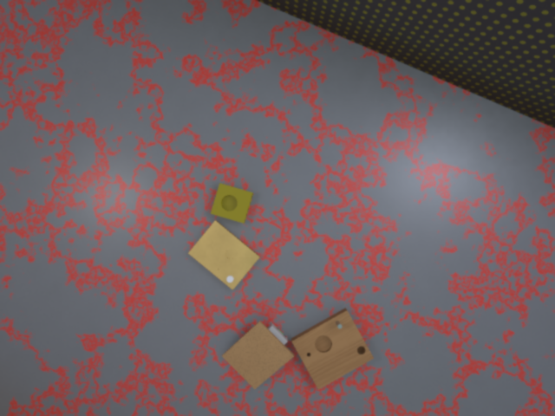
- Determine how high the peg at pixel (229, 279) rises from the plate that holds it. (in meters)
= 0.008
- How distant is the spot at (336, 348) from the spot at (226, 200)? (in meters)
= 0.406
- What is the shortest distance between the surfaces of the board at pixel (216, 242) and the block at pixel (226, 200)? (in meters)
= 0.011
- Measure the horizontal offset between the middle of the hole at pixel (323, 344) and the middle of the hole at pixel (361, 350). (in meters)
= 0.084
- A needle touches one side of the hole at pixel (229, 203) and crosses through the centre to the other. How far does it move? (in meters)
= 0.036
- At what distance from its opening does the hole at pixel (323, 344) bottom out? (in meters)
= 0.010
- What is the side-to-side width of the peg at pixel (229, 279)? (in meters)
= 0.015
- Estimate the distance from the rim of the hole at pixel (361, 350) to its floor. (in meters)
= 0.019
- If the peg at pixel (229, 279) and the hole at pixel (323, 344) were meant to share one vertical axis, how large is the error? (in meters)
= 0.250
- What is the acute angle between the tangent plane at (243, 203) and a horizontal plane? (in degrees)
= 1
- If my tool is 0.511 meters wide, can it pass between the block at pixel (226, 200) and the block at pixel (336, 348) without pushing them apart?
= no
